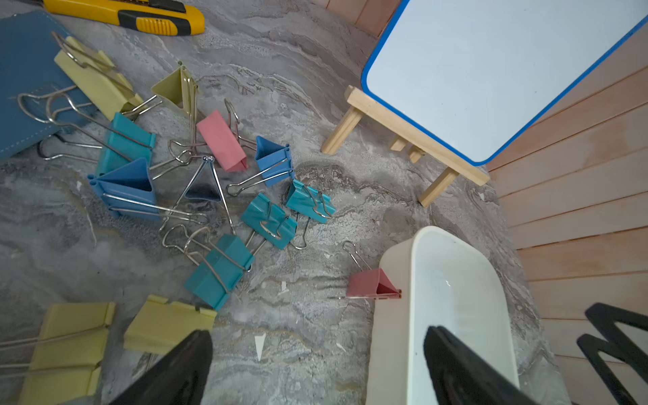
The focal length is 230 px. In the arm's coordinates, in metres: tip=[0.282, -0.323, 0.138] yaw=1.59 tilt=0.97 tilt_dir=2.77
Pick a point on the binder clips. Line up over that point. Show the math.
Binder clips: at (267, 220)
Spot straight below the gripper: (249, 322)
Gap right in the image ≈ 0.003 m
Gap up in the image ≈ 0.080 m
Image right, in the arm's axes = (cos(yaw), sin(yaw)) = (cos(1.59), sin(1.59)) = (-0.019, 1.000)
Image up, in the arm's axes = (-sin(yaw), cos(yaw)) = (-1.000, -0.019)
Move = gap right × image right + gap up × image up = 0.003 × (-0.019, 1.000) + 0.080 × (-1.000, -0.019) = (-0.080, 0.001) m
Goal = tip + move = (0.282, -0.323) + (-0.080, 0.001) = (0.202, -0.322) m
Distance to move = √((-0.080)² + 0.001²) = 0.080 m
Lined up before moving (within 0.02 m)? 0.080 ≥ 0.02, so no
